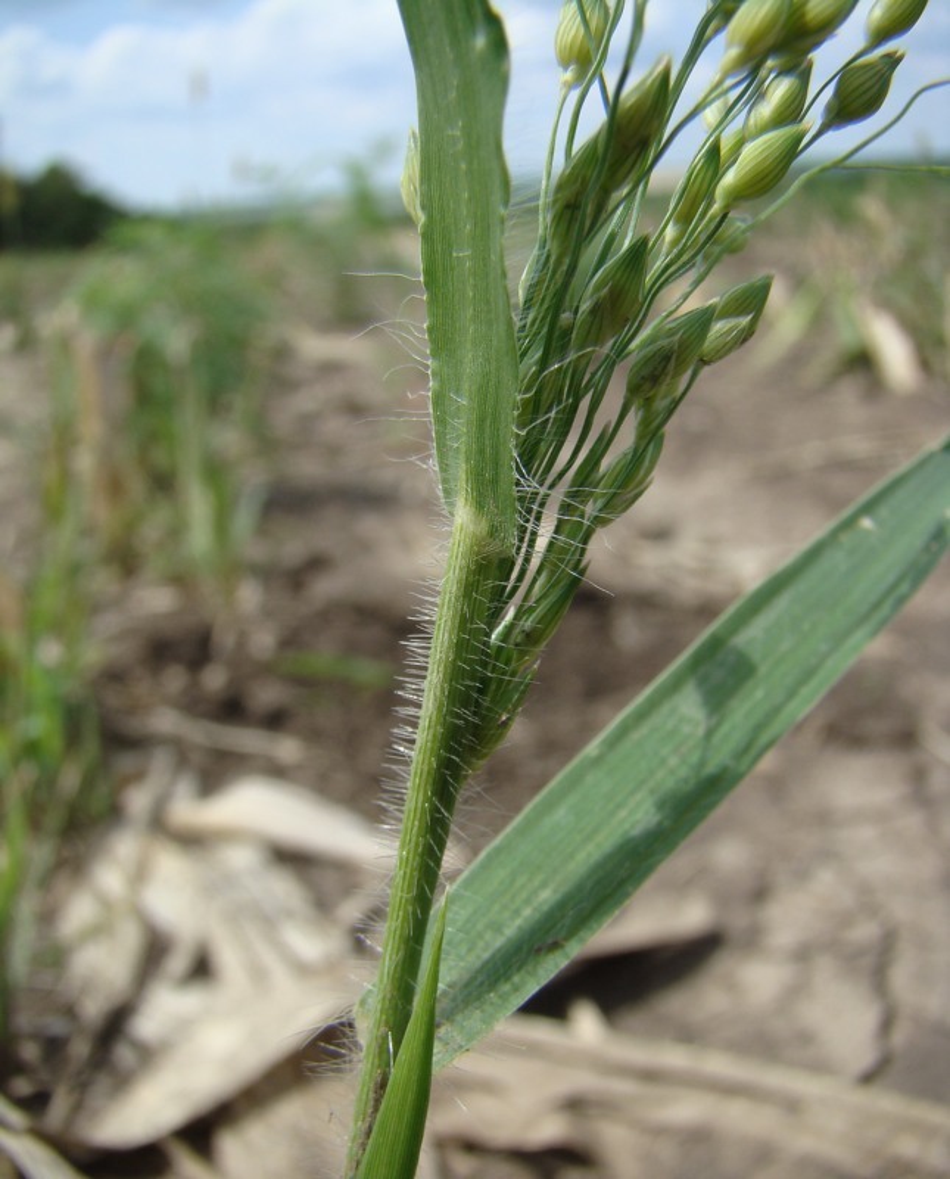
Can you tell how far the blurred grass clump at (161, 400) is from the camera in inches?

57.3 in.

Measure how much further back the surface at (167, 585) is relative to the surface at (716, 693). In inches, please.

35.4 in.

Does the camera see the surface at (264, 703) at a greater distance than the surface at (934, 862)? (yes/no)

Yes.

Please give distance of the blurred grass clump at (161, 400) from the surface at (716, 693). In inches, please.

45.0 in.

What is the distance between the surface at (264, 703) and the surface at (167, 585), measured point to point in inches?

9.0 in.

